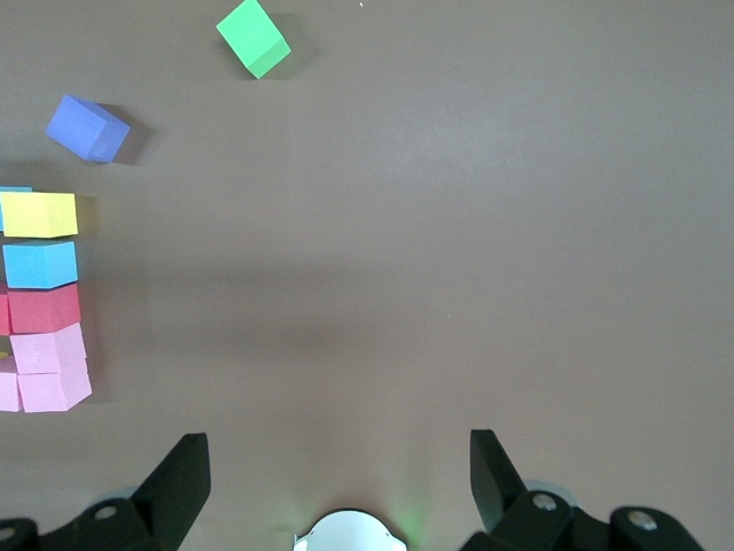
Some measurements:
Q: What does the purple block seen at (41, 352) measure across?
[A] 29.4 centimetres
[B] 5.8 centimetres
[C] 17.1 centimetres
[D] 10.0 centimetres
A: B
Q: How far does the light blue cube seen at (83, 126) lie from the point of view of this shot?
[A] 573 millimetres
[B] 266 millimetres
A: A
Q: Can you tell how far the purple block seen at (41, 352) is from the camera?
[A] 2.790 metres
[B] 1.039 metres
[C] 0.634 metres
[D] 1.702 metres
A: C
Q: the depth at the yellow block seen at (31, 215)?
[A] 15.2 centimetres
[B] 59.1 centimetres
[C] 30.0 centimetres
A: B
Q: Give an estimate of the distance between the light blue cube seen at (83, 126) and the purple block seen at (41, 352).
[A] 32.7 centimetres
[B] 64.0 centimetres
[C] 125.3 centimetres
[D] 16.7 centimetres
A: A
